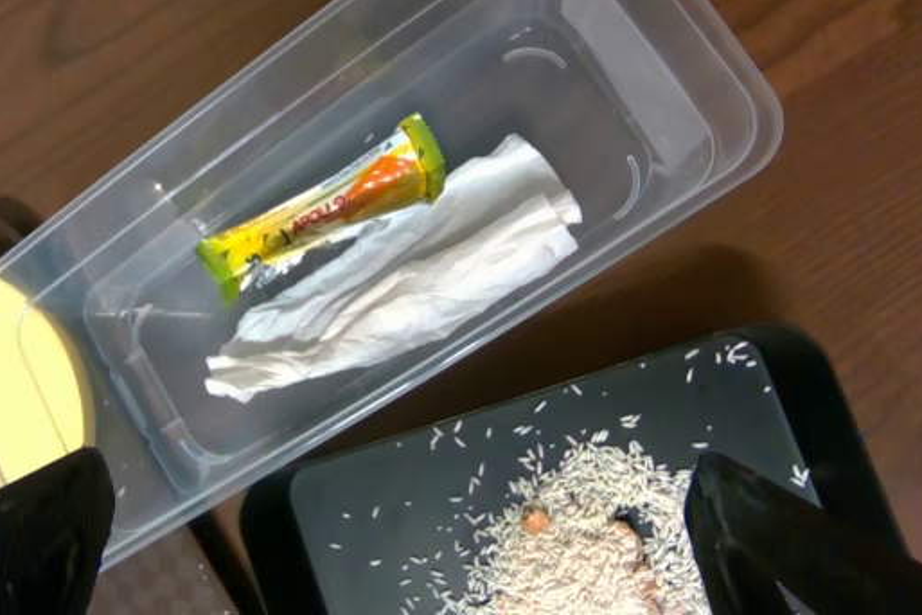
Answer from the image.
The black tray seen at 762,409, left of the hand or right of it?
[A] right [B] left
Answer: A
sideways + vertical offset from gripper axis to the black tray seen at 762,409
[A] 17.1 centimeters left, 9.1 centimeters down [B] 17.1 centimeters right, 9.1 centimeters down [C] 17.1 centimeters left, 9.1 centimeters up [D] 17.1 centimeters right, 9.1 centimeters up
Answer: B
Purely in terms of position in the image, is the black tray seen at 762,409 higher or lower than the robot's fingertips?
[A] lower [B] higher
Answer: B
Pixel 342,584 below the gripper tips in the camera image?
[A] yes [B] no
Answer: A
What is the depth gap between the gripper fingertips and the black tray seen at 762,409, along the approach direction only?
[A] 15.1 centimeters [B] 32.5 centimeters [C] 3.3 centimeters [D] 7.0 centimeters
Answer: A
